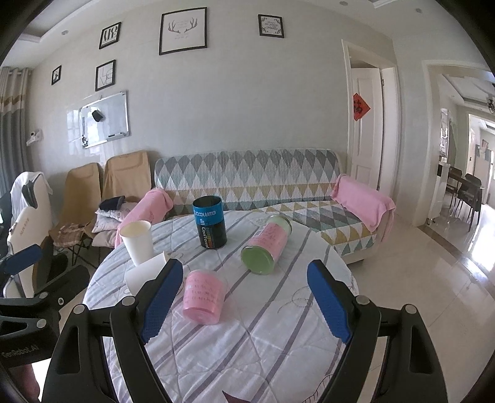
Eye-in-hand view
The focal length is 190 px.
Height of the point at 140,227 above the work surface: 3 inches.
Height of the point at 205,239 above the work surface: 1 inch.
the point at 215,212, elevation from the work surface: 4 inches.
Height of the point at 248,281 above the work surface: 0 inches.
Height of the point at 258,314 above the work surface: 0 inches.
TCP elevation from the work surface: 6 inches.
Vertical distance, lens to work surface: 10 inches.
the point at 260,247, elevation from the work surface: 2 inches.
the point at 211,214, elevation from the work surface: 3 inches.
